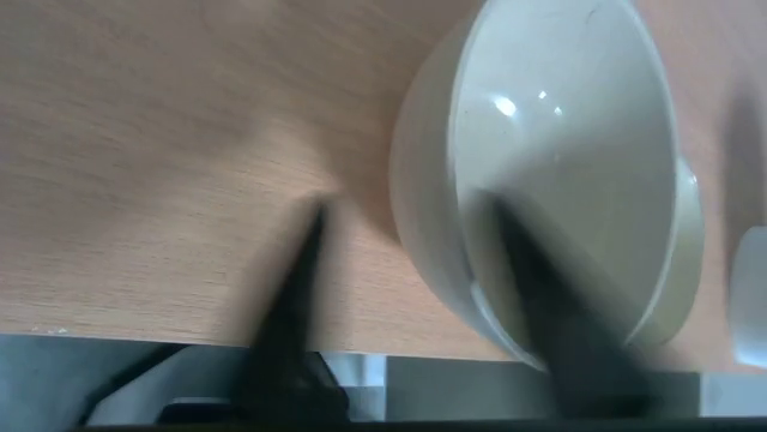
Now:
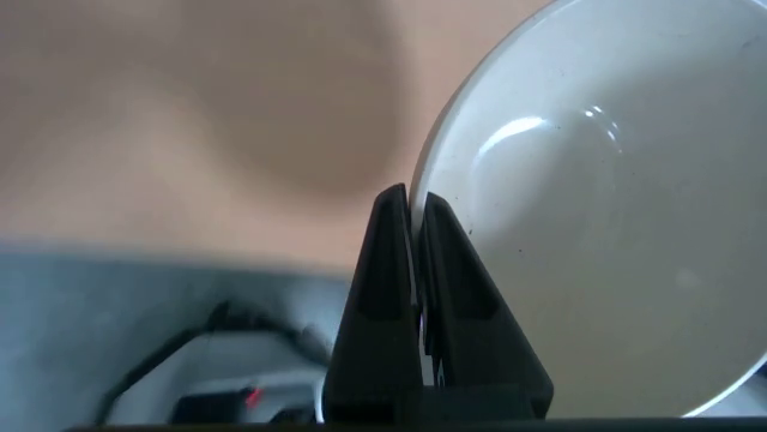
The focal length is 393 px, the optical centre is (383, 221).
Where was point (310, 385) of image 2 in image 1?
hidden
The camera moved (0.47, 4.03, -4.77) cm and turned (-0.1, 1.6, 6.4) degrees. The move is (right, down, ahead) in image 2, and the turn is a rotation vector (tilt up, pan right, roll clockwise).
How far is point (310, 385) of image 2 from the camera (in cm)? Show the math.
Same point in image 1: hidden, so can't triangulate
Depth ≈ 77.4 cm
